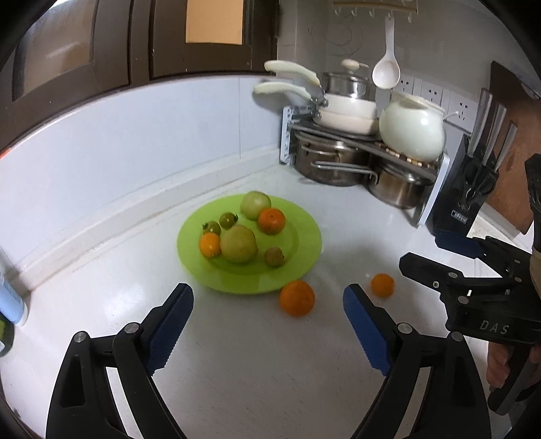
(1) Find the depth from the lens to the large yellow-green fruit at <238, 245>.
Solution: 26.0 centimeters
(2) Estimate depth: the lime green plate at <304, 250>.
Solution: 29.8 centimeters
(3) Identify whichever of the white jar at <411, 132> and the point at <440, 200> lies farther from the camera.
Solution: the point at <440, 200>
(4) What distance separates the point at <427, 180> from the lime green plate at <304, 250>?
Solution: 33.7 centimeters
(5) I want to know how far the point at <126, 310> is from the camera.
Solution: 21.4 centimeters
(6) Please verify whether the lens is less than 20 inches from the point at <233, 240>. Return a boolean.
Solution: true
